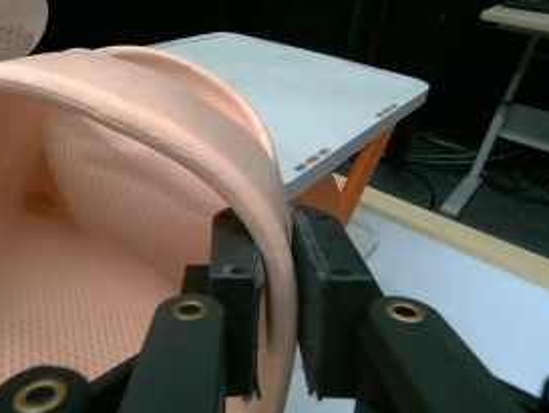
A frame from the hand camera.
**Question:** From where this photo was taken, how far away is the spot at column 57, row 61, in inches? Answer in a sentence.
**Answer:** The distance between the lens and the spot at column 57, row 61 is 3.3 inches.

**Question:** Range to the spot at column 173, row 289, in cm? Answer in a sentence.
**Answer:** The spot at column 173, row 289 lies at roughly 15.7 centimeters from the camera.

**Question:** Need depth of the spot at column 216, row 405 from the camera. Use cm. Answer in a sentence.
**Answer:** Seen from the camera, the spot at column 216, row 405 lies at a depth of 5.0 centimeters.

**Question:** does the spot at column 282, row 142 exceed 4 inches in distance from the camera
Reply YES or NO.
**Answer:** YES

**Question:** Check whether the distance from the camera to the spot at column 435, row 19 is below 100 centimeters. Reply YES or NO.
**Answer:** NO

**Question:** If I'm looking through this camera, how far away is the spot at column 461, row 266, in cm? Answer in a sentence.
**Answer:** Along the camera's viewing axis, the spot at column 461, row 266 is 47.3 centimeters out.

